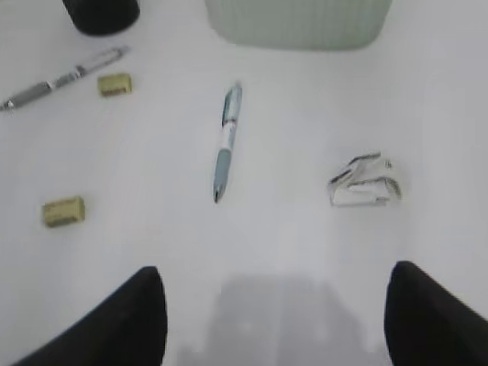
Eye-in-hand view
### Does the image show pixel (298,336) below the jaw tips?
Yes.

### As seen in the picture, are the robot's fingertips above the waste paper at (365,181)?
No.

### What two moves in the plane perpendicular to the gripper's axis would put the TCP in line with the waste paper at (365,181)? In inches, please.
3.1 to the right; 2.7 down

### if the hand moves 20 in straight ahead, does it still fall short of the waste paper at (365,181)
No.

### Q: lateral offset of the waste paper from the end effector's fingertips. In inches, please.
3.1 to the right

